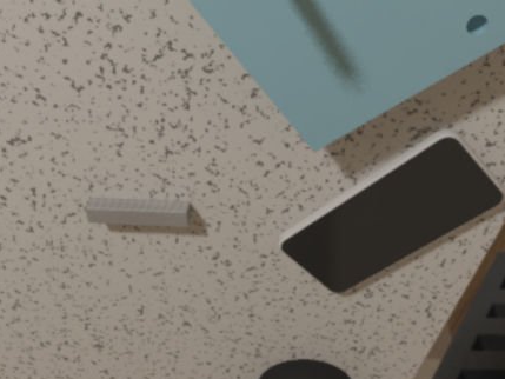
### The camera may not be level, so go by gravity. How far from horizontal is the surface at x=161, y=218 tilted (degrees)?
2

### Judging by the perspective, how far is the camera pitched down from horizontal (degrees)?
52

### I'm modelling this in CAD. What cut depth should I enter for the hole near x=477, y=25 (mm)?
7

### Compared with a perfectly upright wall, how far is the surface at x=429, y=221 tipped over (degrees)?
90

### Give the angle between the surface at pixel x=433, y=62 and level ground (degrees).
0

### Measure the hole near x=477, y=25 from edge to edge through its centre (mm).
11

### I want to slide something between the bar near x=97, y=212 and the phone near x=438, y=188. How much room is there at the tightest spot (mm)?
66

